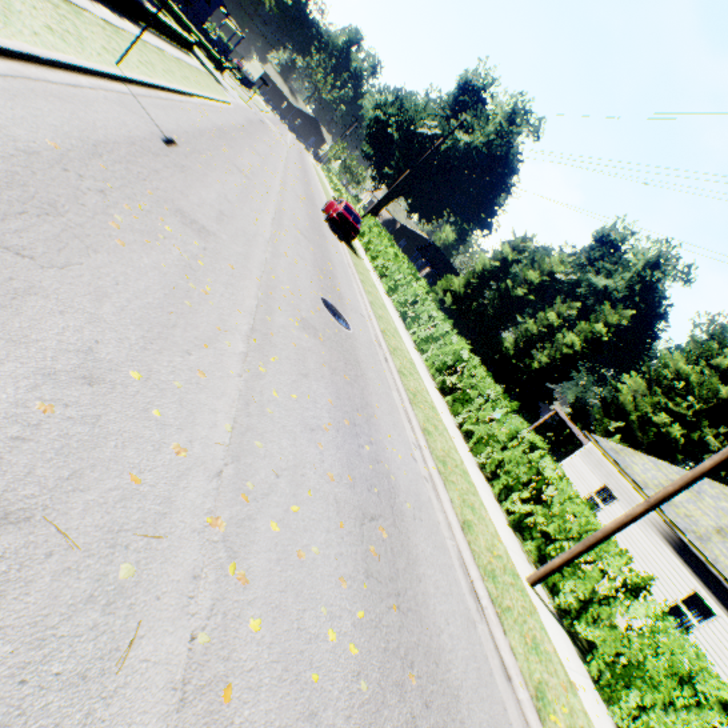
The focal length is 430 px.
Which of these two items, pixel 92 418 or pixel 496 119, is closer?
pixel 92 418

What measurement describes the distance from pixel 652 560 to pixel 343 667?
16978 mm

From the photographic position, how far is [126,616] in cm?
234

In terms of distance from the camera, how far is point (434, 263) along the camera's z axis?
168 ft

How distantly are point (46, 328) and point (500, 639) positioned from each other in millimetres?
6071

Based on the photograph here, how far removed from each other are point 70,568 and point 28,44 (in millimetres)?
8070

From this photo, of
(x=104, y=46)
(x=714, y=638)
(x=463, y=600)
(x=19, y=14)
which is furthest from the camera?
(x=714, y=638)

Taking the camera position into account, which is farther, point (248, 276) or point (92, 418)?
point (248, 276)

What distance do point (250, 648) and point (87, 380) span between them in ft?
7.22

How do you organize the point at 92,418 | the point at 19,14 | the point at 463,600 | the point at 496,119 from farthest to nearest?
the point at 496,119, the point at 19,14, the point at 463,600, the point at 92,418

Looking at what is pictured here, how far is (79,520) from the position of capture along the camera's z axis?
2503mm

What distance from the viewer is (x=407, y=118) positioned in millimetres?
47727

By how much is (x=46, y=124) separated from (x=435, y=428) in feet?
29.3

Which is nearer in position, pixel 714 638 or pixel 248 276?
pixel 248 276

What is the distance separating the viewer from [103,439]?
3.01 meters

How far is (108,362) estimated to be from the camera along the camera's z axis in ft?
11.7

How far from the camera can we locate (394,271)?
81.7 feet

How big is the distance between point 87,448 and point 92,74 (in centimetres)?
903

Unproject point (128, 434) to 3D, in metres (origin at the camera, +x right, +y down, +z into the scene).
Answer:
(-1.71, 0.51, 3.21)

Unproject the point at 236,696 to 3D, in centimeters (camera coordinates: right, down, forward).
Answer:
(-73, 192, 248)

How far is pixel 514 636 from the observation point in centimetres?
578

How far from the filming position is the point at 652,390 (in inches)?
1697

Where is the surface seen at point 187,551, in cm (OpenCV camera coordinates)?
(-117, 125, 290)
